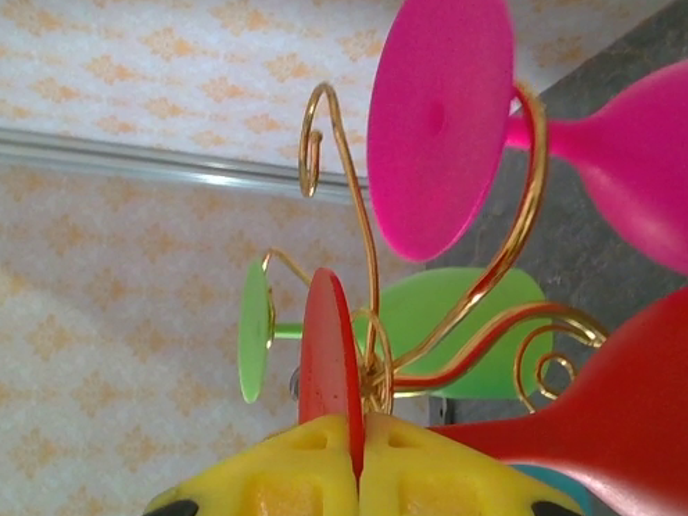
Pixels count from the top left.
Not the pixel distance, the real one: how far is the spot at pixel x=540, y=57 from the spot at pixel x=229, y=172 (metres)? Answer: 0.478 m
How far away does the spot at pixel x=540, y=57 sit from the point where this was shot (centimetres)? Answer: 54.4 cm
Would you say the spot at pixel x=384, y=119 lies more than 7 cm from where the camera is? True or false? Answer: true
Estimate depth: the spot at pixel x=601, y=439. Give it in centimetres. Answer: 11.4 cm
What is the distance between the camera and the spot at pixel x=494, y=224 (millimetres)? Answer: 683 mm
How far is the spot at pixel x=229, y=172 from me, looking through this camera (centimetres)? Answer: 82.8 cm
